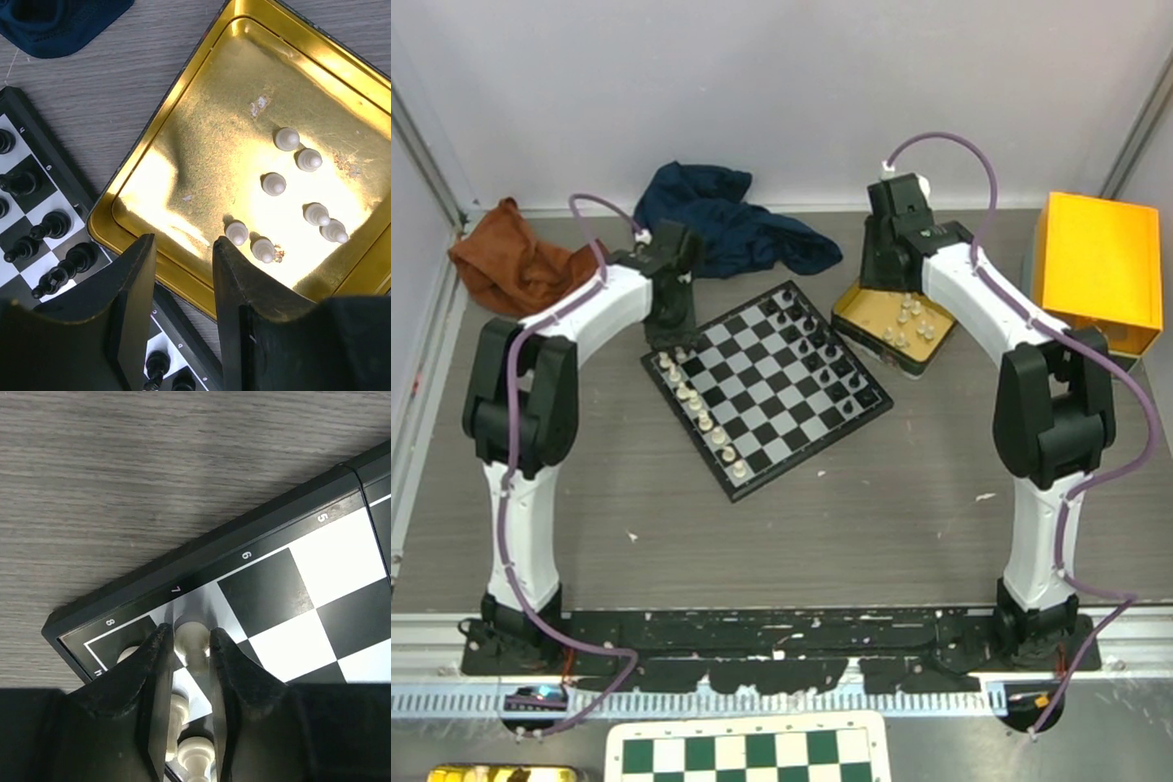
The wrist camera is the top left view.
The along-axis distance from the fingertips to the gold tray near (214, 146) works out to 0.104 m.
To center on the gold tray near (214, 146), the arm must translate right.
